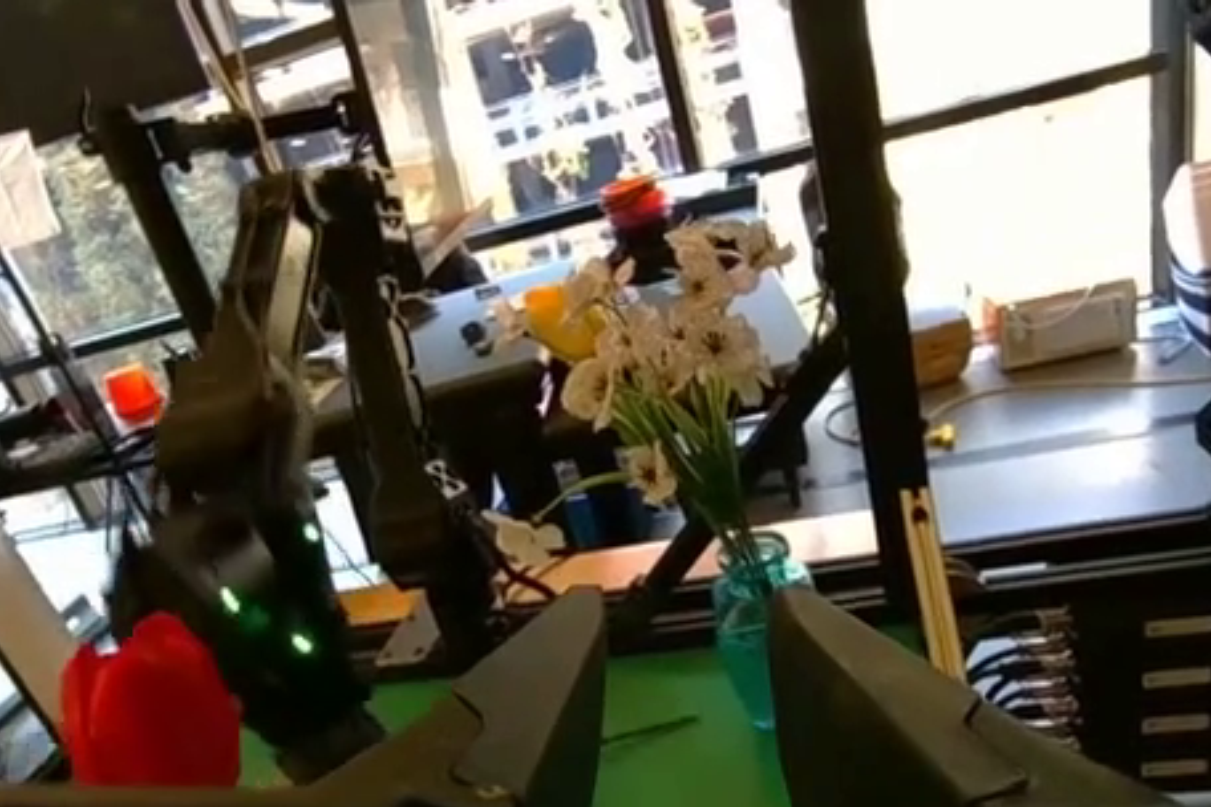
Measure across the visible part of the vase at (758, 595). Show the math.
True size ≈ 10.8 cm
Endpoints: (735, 687), (774, 535)
Size in the image = √((774 − 735)² + (687 − 535)²) = 157 px
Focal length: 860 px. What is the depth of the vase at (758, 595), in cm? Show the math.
Distance = focal length × true size ÷ size in the image = 860 × 10.8 ÷ 157 = 59.2 cm
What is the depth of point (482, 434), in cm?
113.6
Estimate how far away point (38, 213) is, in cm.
327.4
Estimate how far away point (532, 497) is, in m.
1.19
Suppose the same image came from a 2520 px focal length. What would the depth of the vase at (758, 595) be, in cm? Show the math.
Distance = focal length × true size ÷ size in the image = 2520 × 10.8 ÷ 157 = 173.4 cm
